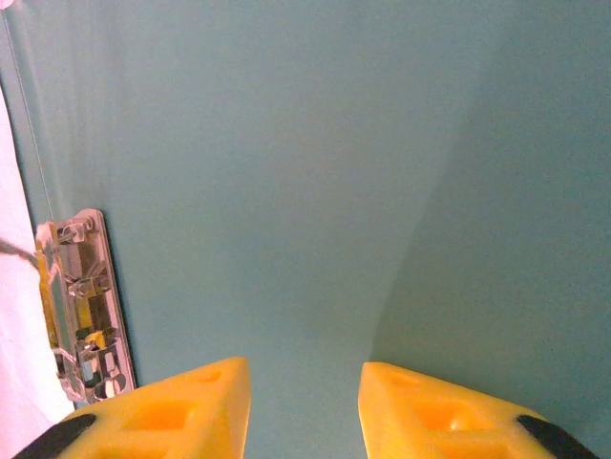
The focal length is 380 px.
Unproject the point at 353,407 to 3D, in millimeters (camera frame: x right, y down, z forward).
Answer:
(12, 45, 96)

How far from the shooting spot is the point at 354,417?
0.10 meters

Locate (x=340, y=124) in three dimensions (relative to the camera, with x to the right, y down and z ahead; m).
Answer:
(0.008, -0.025, 0.087)

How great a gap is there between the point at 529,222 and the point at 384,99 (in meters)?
0.04

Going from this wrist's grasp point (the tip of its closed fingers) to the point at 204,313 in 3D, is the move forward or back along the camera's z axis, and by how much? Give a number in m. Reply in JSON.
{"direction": "forward", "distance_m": 0.032}

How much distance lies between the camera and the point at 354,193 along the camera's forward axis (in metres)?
0.09

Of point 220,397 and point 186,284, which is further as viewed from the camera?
point 186,284

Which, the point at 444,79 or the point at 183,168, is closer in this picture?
the point at 444,79

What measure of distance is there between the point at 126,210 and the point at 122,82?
0.05 m

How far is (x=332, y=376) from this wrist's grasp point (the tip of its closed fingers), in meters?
0.008

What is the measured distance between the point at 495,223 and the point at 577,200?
13 mm

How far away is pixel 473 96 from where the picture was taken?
0.07m

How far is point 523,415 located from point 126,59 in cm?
15.1

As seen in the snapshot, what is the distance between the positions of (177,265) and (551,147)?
11.2 centimetres

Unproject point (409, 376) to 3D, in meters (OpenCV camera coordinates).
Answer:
(0.022, 0.030, 0.080)

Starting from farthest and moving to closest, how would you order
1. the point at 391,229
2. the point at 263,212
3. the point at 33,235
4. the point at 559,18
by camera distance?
the point at 33,235 → the point at 263,212 → the point at 391,229 → the point at 559,18

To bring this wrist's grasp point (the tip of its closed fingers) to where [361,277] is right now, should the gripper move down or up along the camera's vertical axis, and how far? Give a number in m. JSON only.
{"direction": "up", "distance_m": 0.025}

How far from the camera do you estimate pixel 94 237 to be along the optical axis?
0.15m

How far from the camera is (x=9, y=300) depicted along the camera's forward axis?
240 millimetres

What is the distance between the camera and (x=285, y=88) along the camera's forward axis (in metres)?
0.09

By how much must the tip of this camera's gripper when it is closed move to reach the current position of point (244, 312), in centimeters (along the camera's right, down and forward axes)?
(-1.9, -1.2, 2.0)

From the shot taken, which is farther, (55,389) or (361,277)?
(55,389)

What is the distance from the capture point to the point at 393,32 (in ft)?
0.25

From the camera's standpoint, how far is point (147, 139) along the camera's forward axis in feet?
0.42

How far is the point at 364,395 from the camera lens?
9.2 cm

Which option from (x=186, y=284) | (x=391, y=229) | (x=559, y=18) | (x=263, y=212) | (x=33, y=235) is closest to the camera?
(x=559, y=18)
